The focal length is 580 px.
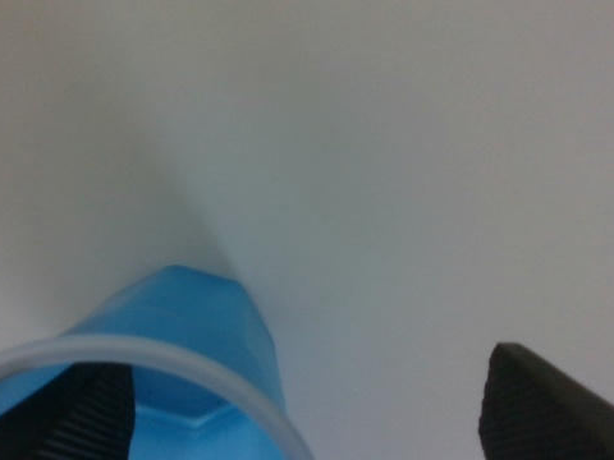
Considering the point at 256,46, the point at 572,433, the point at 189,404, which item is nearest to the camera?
the point at 572,433

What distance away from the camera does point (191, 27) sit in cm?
14.8

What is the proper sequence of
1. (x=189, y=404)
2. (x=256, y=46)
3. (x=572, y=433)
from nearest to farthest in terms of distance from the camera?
(x=572, y=433) < (x=256, y=46) < (x=189, y=404)

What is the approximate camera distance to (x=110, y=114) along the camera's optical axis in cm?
15.3

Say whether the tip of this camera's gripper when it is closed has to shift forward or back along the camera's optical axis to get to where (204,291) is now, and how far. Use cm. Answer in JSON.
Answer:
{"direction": "forward", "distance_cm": 4.1}

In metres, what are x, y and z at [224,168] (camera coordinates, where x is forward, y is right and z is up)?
(0.160, -0.023, 0.017)

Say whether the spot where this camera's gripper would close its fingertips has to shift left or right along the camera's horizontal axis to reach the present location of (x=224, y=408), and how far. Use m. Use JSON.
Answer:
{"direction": "left", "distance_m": 0.026}

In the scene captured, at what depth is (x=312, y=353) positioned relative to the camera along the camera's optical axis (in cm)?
17.7

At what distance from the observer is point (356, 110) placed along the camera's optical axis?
6.24 inches

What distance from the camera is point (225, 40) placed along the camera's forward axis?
150 mm

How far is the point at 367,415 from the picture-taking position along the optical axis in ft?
0.605

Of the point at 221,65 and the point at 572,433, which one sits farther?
the point at 221,65

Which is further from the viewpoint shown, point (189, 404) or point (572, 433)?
point (189, 404)

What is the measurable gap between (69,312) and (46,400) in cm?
8.1

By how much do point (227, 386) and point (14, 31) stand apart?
0.107 metres

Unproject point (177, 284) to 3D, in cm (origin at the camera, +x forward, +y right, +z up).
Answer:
(16.0, -3.6, -1.5)

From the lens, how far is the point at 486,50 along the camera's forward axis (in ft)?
0.510

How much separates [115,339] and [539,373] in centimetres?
9.7

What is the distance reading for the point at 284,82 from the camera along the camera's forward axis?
155 mm

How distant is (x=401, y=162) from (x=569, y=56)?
51 millimetres

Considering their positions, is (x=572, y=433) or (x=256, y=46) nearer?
(x=572, y=433)

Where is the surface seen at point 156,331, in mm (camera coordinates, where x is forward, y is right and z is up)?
(144, -38, -26)

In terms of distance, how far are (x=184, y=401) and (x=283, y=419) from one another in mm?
31

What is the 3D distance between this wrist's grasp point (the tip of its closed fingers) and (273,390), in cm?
4.9

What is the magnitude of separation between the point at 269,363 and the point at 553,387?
0.287 ft

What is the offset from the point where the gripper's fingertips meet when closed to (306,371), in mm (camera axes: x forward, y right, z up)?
(60, -1, -12)

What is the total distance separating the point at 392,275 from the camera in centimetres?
17.3
